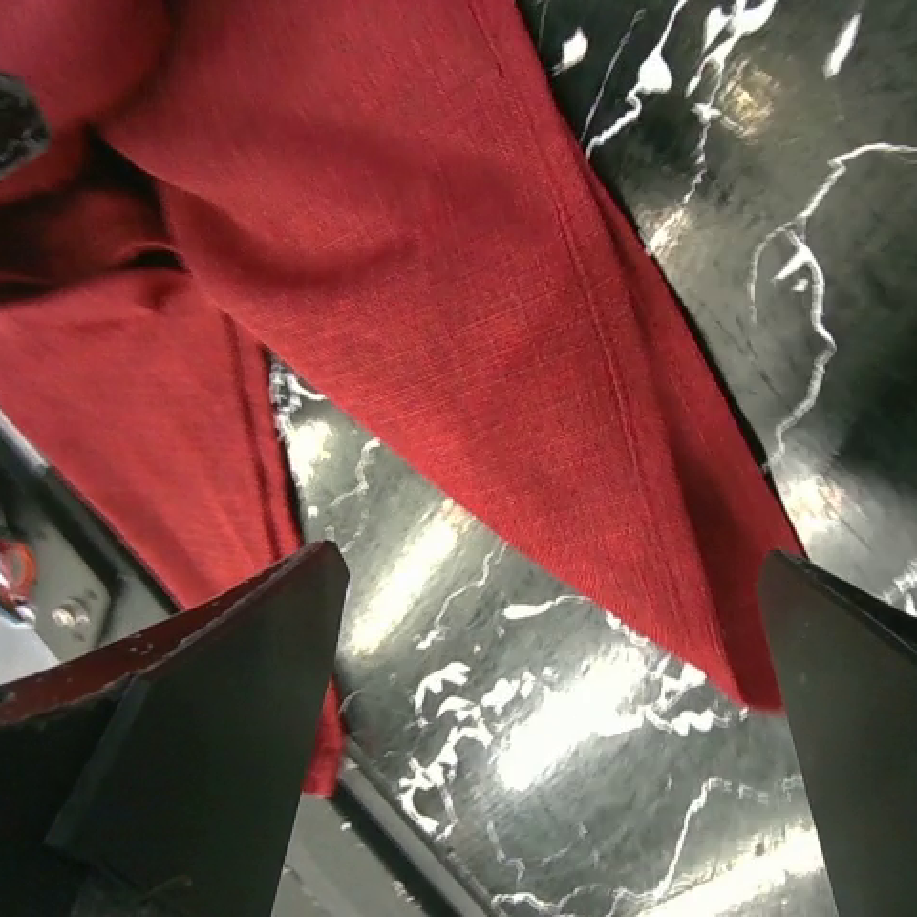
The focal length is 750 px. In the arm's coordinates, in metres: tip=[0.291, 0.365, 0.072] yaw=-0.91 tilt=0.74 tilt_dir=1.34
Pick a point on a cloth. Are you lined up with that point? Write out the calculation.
Cloth: at (350, 190)
Spot straight below the gripper: (623, 504)
Gap right in the image ~ -0.076 m
Gap up in the image ~ 0.074 m
Image right, in the arm's axes = (cos(yaw), sin(yaw)) = (cos(-0.91), sin(-0.91)) = (0.614, -0.790)
Image up, in the arm's axes = (-sin(yaw), cos(yaw)) = (0.790, 0.614)
Move = gap right * image right + gap up * image up = -0.076 * (0.614, -0.790) + 0.074 * (0.790, 0.614) = (0.012, 0.105) m
Goal = tip + move = (0.291, 0.365) + (0.012, 0.105) = (0.303, 0.470) m
Length of the move = sqrt(0.012**2 + 0.105**2) = 0.106 m
Lined up (within 0.02 m)? 0.106 >= 0.02, so no
